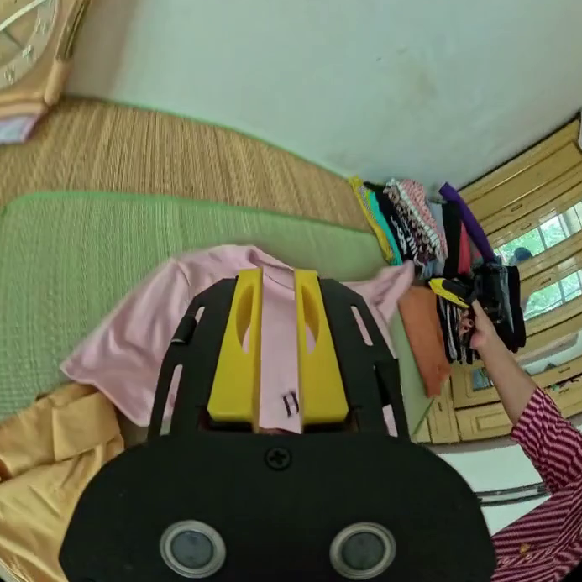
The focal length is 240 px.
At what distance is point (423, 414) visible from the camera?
619mm

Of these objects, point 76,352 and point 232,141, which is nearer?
point 76,352

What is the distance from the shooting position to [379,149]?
0.695 m

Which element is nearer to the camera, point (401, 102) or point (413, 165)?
point (401, 102)

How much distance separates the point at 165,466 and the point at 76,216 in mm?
338

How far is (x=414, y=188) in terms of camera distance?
724 millimetres

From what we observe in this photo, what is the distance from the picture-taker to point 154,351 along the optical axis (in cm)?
25.0

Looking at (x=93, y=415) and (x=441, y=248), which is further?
(x=441, y=248)

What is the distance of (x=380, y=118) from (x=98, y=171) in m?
0.708

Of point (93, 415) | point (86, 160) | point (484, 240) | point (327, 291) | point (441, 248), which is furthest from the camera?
point (484, 240)

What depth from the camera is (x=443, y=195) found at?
0.936 m

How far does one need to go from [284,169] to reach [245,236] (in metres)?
0.274

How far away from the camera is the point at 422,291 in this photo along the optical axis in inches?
29.87

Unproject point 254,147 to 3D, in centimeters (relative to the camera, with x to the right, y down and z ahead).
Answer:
(-8.8, -35.1, 50.8)

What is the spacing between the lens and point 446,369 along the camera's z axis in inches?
28.21

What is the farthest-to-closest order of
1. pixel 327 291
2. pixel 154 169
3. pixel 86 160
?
pixel 154 169 > pixel 86 160 > pixel 327 291

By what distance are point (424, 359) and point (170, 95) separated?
3.242ft

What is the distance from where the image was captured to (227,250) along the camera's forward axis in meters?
0.367

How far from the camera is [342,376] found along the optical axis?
7.5 cm

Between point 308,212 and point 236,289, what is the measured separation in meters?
0.503

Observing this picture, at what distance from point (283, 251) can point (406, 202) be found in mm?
533

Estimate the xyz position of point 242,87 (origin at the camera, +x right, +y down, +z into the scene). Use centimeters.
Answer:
(-9.7, -42.5, 37.4)

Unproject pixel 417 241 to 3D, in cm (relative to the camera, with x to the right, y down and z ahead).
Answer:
(43.0, -16.2, 72.1)
